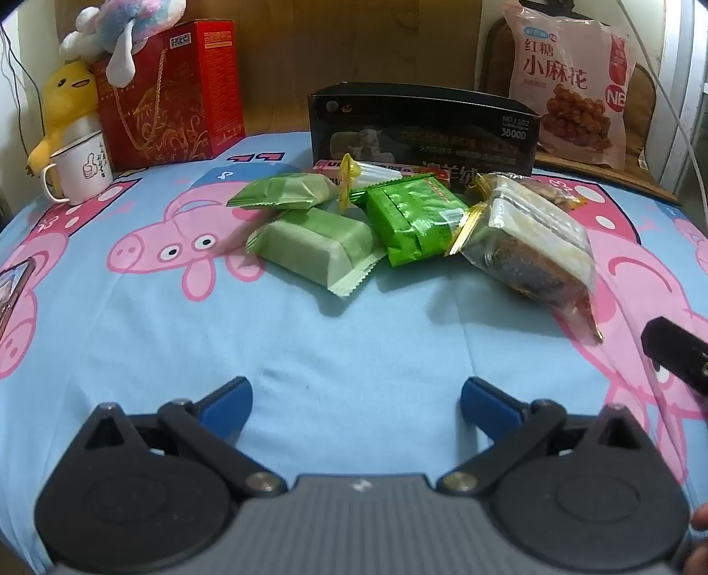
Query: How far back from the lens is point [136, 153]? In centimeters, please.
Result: 39.0 cm.
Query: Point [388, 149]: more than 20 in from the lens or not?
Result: No.
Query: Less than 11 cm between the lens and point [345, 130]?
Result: No.
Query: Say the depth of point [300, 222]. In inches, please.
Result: 8.1 in.
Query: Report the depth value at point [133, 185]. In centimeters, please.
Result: 34.9 cm.
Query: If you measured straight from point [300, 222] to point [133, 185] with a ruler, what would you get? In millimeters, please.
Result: 304 mm.
